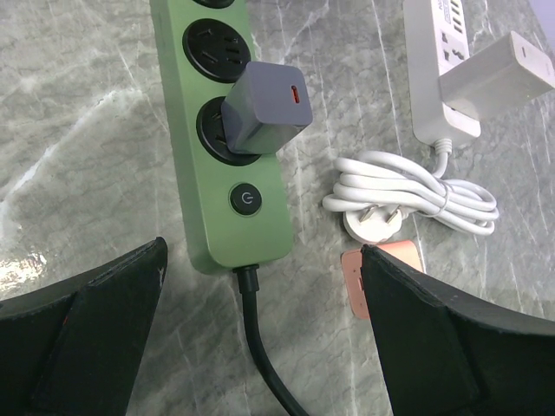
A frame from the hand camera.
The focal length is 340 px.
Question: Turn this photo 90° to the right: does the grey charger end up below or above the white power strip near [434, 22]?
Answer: Above

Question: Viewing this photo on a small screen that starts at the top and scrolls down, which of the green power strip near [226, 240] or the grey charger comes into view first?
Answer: The grey charger

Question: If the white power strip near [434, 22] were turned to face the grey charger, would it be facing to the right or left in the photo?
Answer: Left

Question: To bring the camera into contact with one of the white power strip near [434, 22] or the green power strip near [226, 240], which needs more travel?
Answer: The white power strip

